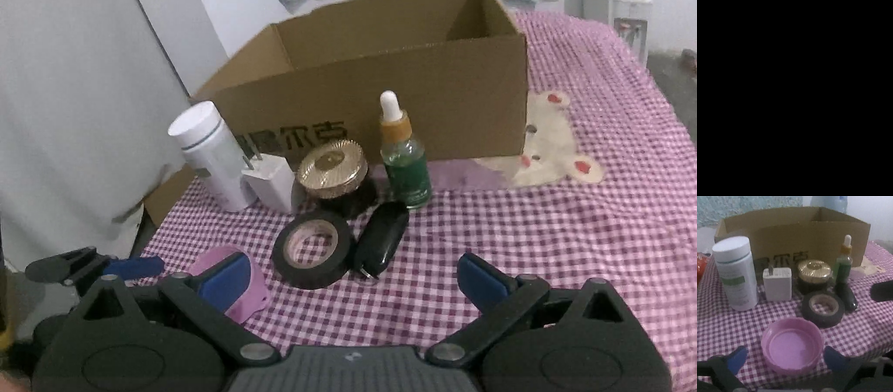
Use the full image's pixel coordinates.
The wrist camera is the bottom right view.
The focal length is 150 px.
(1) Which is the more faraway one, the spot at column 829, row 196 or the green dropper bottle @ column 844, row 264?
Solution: spot at column 829, row 196
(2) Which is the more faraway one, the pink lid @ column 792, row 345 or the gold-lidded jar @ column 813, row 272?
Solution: gold-lidded jar
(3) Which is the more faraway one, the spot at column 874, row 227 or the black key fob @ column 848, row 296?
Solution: spot at column 874, row 227
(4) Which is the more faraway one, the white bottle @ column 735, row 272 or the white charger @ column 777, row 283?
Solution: white charger
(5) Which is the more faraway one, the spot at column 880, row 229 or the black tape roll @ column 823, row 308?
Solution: spot at column 880, row 229
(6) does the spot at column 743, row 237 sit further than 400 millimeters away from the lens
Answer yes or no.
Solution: No
